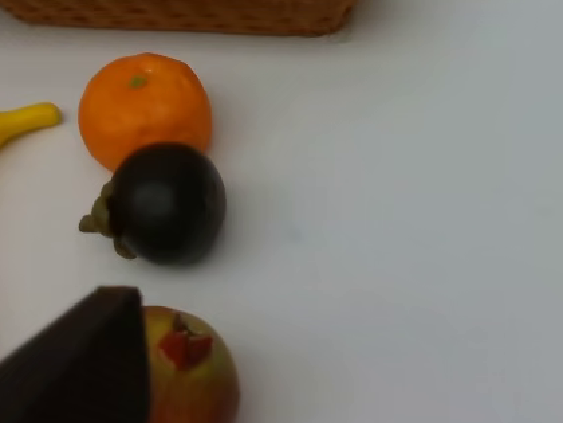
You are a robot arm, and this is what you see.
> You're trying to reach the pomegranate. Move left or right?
Left.
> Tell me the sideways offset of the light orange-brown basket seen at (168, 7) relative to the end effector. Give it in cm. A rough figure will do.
Left by 15cm.
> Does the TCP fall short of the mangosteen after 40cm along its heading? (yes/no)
No.
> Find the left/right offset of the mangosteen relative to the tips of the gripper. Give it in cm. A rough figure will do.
Left by 11cm.
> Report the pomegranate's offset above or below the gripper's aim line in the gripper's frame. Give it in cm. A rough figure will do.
Down by 14cm.
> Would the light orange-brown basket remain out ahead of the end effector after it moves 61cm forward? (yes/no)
No.
